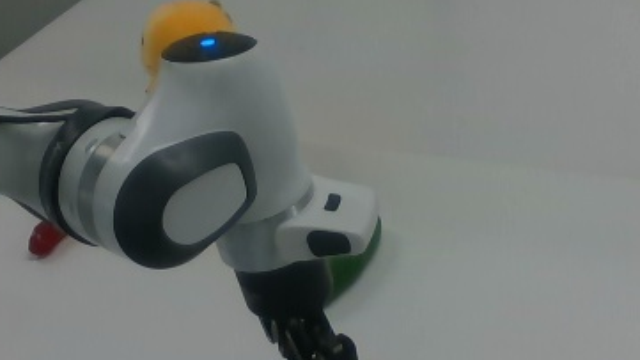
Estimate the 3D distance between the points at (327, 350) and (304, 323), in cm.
2.8
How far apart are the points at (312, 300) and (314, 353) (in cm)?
5.7
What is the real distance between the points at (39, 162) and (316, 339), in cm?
25.8
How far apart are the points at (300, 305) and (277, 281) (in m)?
0.031
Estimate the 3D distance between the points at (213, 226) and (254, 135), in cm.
7.2
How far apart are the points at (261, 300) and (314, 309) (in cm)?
4.3
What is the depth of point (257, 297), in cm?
84.1
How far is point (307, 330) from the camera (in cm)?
85.4
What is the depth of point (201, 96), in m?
0.731
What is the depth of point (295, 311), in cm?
84.3
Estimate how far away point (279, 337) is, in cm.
91.0
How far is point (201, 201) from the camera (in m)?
0.723
